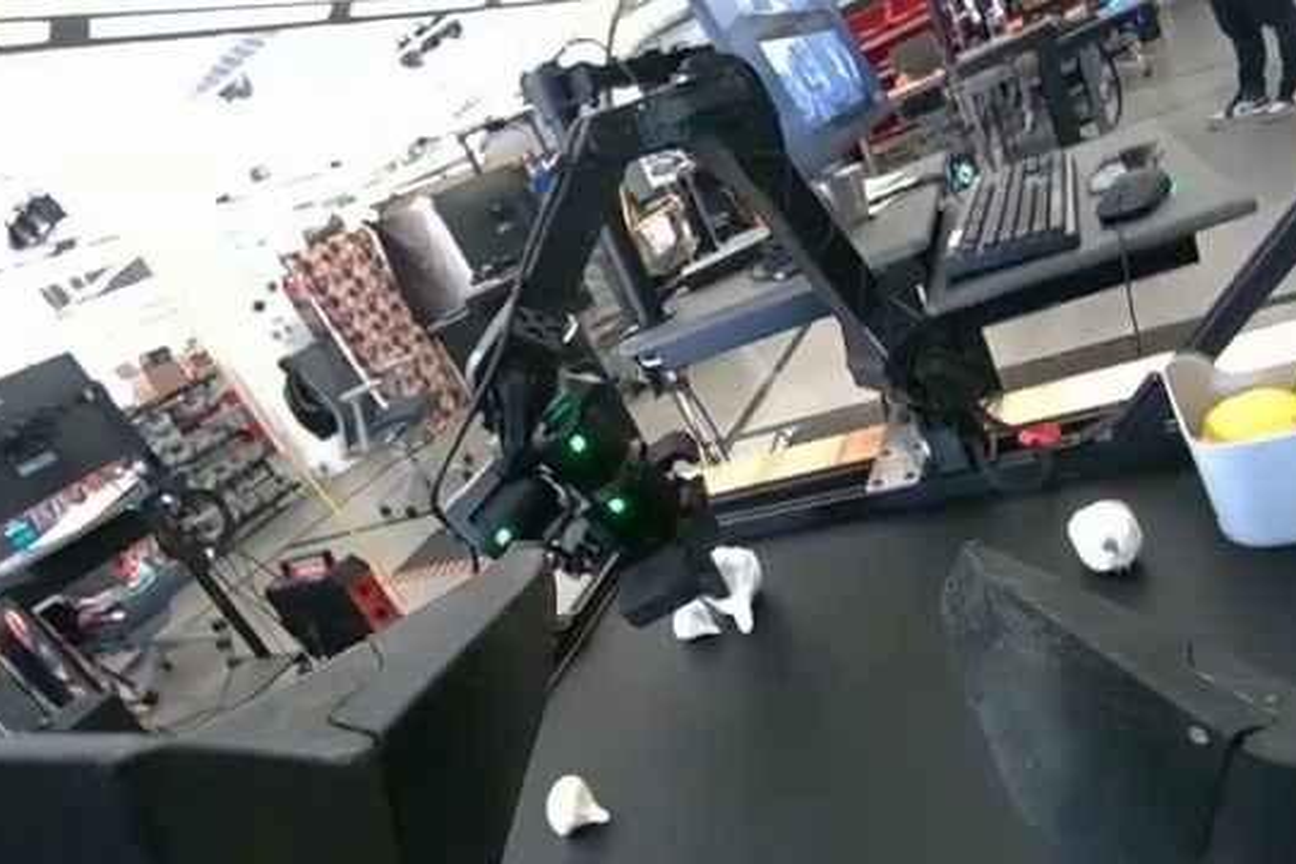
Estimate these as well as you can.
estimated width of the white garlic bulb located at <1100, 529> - 4 cm
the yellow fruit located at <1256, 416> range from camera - 49 cm
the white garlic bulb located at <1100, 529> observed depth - 51 cm
